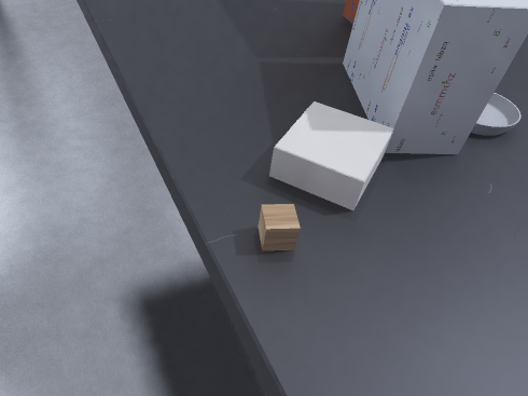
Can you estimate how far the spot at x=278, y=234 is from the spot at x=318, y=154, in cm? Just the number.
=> 8
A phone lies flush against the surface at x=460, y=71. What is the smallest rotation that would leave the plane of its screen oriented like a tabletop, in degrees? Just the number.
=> 90
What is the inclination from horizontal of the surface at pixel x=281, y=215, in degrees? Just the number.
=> 0
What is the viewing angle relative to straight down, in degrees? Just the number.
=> 47
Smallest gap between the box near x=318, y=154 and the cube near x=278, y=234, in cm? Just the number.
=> 4
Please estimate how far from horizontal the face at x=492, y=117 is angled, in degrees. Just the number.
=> 0
